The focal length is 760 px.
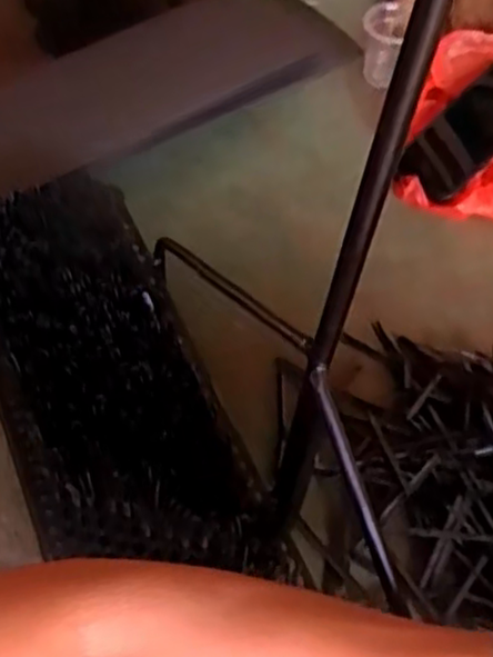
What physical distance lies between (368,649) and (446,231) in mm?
518

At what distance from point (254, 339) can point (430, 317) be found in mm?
159

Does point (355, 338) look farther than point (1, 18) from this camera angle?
No

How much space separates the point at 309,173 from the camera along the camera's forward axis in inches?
30.30

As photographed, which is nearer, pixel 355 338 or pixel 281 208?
pixel 355 338

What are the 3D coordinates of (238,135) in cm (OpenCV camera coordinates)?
(-1.0, -19.1, 78.2)

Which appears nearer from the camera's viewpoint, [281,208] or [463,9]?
[281,208]

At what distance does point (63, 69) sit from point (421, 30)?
62.6 centimetres

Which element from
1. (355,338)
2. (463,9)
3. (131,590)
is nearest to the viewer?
(131,590)

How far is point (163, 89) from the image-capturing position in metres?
0.793

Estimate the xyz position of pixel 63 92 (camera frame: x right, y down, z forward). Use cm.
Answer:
(-18.2, -23.2, 76.7)

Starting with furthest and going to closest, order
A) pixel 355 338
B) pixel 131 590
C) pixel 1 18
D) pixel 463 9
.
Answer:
pixel 1 18 > pixel 463 9 > pixel 355 338 > pixel 131 590

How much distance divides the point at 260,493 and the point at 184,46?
53.0 centimetres

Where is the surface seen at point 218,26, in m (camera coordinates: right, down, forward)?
(-0.032, -0.314, 0.829)

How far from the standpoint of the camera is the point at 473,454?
0.558m

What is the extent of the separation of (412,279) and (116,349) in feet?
1.039

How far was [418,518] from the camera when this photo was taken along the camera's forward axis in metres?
0.541

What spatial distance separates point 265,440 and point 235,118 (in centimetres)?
34.7

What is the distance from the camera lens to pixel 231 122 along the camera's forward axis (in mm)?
788

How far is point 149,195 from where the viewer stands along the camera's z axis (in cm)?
70.6

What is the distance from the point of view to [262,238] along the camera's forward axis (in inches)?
28.77

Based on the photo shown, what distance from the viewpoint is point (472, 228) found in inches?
29.53

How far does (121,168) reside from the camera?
0.734 meters
